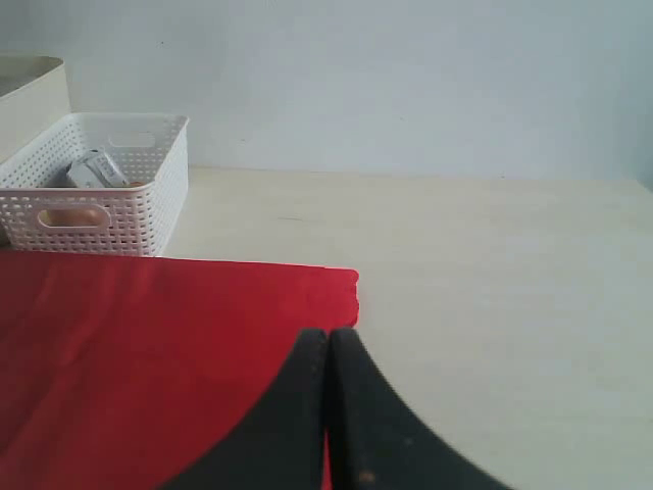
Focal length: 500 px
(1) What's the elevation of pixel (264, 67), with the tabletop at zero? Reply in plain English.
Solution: Its height is 5.5 inches.
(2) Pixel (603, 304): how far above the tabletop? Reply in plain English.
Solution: It's 0.0 inches up.
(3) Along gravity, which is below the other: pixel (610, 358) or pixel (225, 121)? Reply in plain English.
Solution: Pixel (610, 358) is lower.
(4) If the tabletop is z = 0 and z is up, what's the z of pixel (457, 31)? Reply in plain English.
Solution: Its height is 7.4 inches.
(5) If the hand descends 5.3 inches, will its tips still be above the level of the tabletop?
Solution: yep
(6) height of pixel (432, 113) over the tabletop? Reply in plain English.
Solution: Its height is 3.5 inches.
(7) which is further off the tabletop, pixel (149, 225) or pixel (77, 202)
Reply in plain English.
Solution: It's pixel (77, 202).
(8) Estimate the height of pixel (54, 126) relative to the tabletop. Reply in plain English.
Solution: It's 3.4 inches up.
